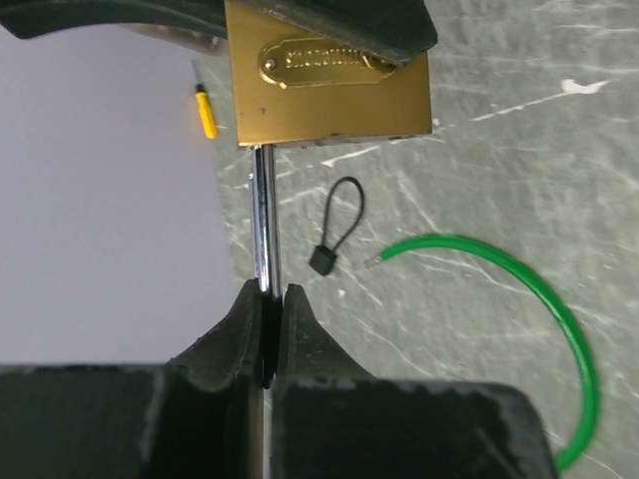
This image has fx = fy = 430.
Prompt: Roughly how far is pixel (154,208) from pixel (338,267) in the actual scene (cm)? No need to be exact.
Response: 34 centimetres.

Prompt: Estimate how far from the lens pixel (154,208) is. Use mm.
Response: 710 millimetres.

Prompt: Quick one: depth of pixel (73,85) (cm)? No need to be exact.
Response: 63 centimetres.

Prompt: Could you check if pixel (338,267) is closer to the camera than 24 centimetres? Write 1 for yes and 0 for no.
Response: 0

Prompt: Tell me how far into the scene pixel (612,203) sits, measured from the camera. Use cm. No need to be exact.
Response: 36 centimetres.

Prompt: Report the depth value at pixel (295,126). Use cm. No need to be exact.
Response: 12 centimetres.

